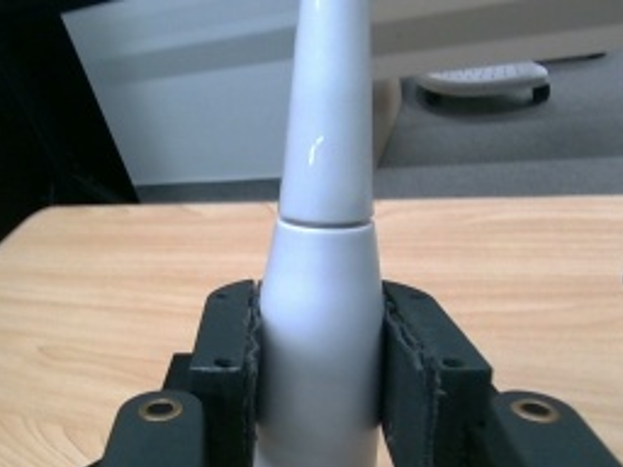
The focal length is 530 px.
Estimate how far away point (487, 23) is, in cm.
110.5
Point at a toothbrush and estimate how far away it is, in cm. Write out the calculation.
Location: (322, 278)
Edges: (261, 289), (380, 294)
Apparent span = sqrt((380 - 261)**2 + (294 - 289)**2) = 119 px
Real span ~ 2.1 cm
Depth = focal length * real span / apparent span = 530 * 2.1 / 119 = 9.4 cm
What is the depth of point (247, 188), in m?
1.527
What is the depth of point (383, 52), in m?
1.220
